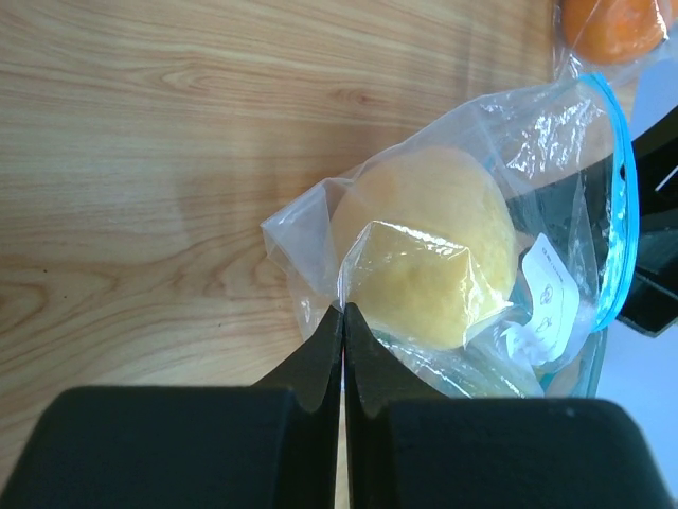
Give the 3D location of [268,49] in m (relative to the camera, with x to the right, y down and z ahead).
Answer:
(-0.028, -0.075, 0.149)

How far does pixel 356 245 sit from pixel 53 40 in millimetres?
101

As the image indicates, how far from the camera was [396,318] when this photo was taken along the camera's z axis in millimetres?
144

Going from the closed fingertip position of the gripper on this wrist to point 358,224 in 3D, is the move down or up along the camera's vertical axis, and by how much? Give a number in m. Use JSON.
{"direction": "up", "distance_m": 0.032}

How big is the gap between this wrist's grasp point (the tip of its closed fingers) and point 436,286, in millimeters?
35

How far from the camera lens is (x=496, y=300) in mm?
153

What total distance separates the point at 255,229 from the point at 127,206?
1.90 inches

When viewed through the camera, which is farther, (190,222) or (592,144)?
(592,144)

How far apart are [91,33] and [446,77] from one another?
7.23 inches

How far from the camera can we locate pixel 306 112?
0.168 m

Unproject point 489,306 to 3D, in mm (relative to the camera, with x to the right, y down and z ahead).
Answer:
(53, 18, 152)

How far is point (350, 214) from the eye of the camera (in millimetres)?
152

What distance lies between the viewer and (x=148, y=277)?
0.134 m

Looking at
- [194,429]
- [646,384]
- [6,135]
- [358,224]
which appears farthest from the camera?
[646,384]

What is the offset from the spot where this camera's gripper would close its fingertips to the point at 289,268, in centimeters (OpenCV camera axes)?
(-2.3, -1.6, 2.7)

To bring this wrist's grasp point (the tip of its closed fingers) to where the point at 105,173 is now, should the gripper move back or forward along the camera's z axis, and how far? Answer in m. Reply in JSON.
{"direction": "back", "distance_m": 0.031}

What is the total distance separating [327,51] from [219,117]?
59 mm

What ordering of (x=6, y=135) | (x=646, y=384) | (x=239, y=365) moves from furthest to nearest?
1. (x=646, y=384)
2. (x=239, y=365)
3. (x=6, y=135)

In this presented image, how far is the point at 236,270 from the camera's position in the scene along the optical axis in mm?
159

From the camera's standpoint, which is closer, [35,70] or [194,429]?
[194,429]

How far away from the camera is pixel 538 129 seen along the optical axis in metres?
0.182

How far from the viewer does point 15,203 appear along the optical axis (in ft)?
0.343

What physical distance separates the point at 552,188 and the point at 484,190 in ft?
0.150

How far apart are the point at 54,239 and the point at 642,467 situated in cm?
13.3

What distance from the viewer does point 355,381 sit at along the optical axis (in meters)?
0.082

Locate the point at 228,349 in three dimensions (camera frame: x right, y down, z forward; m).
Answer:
(-0.047, 0.036, 0.164)

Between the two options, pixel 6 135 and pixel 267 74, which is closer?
pixel 6 135
